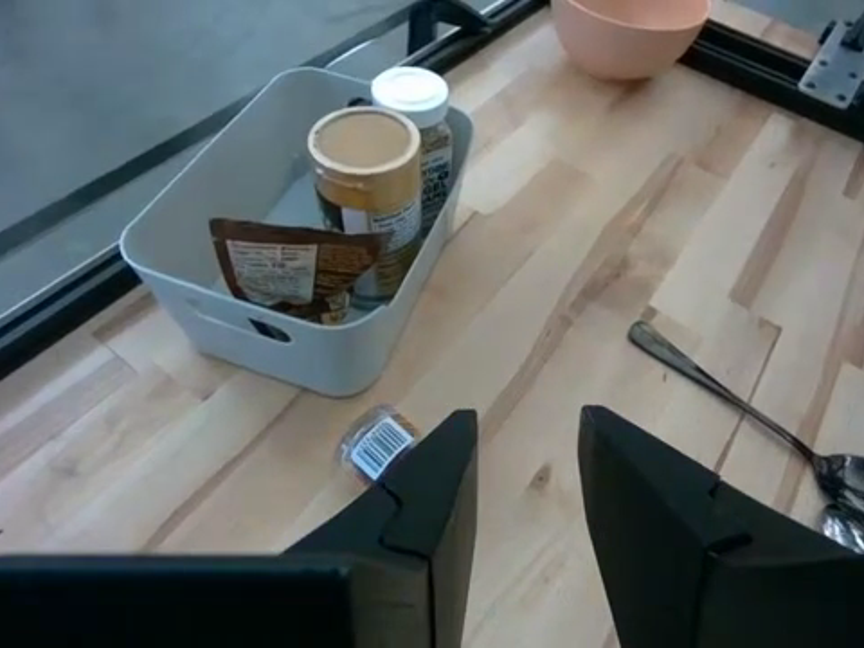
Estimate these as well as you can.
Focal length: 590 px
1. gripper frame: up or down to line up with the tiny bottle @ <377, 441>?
down
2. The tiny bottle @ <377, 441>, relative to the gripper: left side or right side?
left
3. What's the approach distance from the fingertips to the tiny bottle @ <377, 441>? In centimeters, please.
15.2
